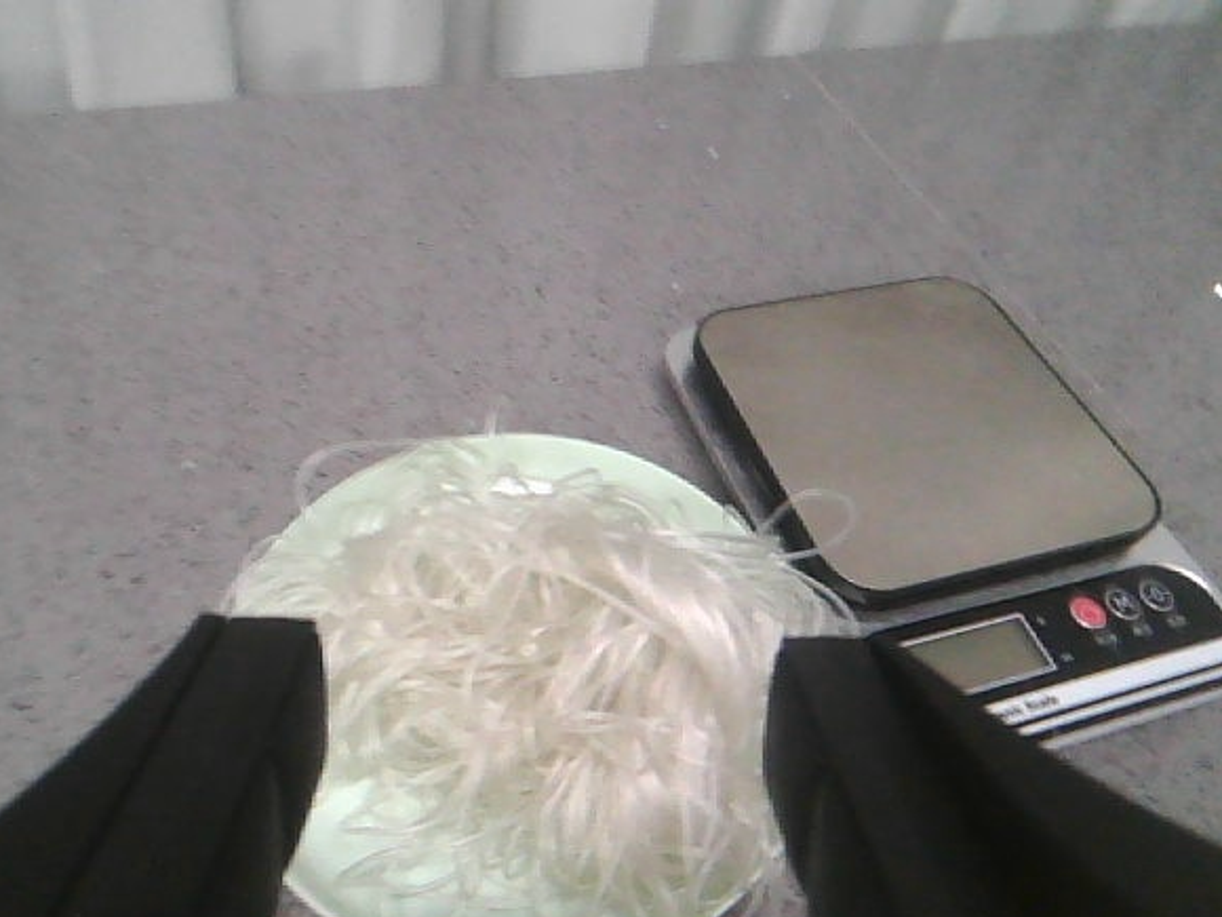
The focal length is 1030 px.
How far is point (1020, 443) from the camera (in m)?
0.380
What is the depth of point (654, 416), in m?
0.419
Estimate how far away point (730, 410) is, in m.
0.381
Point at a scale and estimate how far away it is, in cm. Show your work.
Location: (989, 536)
Edges: (778, 301), (1139, 722)
Apparent span = sqrt((1139 - 778)^2 + (722 - 301)^2) = 555 px
True span: about 19.6 cm
Depth = focal length * true span / apparent span = 1030 * 19.6 / 555 = 36.4 cm
